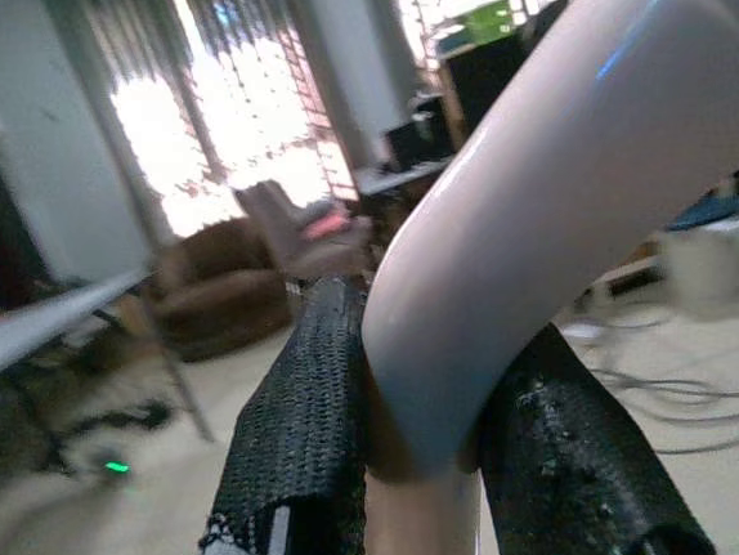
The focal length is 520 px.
### Depth to the spot at pixel (x=449, y=492), please. I need it in millimetres. Roughly is fine.
approximately 82 mm

### How far from the camera would you say the spot at pixel (x=486, y=347) is? I need it in millimetres. Roughly is fine.
approximately 68 mm

### Camera distance of the spot at pixel (x=426, y=240)? I need it in millimetres. Roughly is fine.
approximately 69 mm

